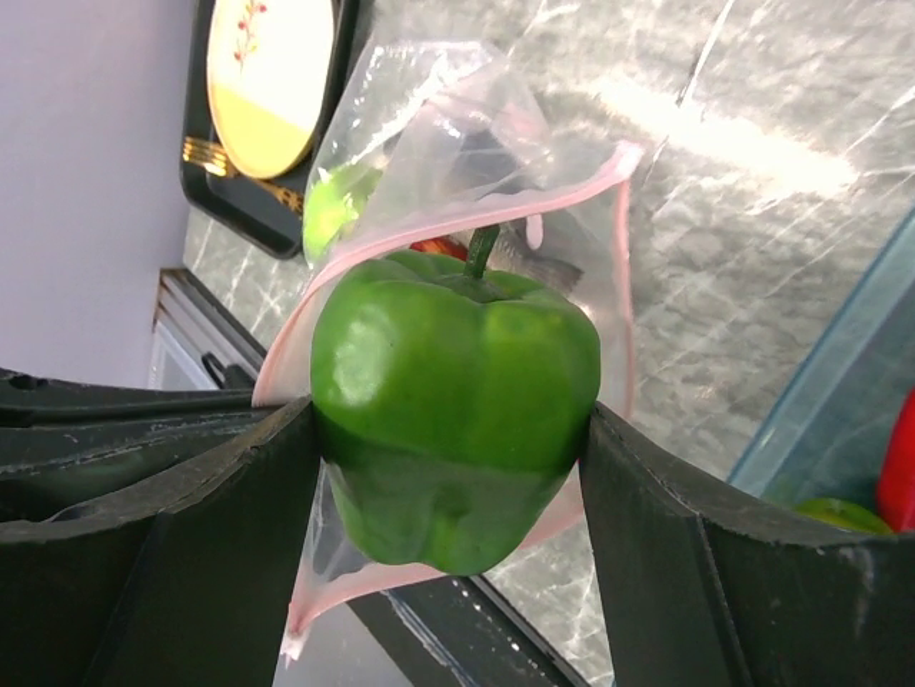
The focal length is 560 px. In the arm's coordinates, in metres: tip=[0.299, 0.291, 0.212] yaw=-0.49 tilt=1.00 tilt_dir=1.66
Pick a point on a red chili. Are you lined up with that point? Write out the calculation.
Red chili: pixel (894, 464)
Where the gripper would land if lowered vertically: (448, 410)
Offset right in the image ≈ 0.086 m
Offset up in the image ≈ -0.042 m
Image right, in the arm's axes = (cos(yaw), sin(yaw)) = (cos(-0.49), sin(-0.49)) = (0.882, -0.471)
Image up, in the arm's axes = (-sin(yaw), cos(yaw)) = (0.471, 0.882)
Move = offset right · image right + offset up · image up = 0.086 · (0.882, -0.471) + (-0.042) · (0.471, 0.882) = (0.056, -0.078) m
Goal = tip + move = (0.299, 0.291) + (0.056, -0.078) = (0.355, 0.213) m
Distance to move = √(0.056² + (-0.078)²) = 0.096 m
Lined up (within 0.02 m)? 0.096 ≥ 0.02, so no
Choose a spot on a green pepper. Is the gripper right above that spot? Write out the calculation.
Green pepper: pixel (455, 375)
Where the gripper would land if lowered vertically: (448, 410)
Offset right in the image ≈ 0.019 m
Offset up in the image ≈ 0.013 m
Image right, in the arm's axes = (cos(yaw), sin(yaw)) = (cos(-0.49), sin(-0.49)) = (0.882, -0.471)
Image up, in the arm's axes = (-sin(yaw), cos(yaw)) = (0.471, 0.882)
Move = offset right · image right + offset up · image up = 0.019 · (0.882, -0.471) + 0.013 · (0.471, 0.882) = (0.023, 0.003) m
Goal = tip + move = (0.299, 0.291) + (0.023, 0.003) = (0.322, 0.294) m
Distance to move = √(0.023² + 0.003²) = 0.023 m
Lined up (within 0.02 m)? 0.023 ≥ 0.02, so no
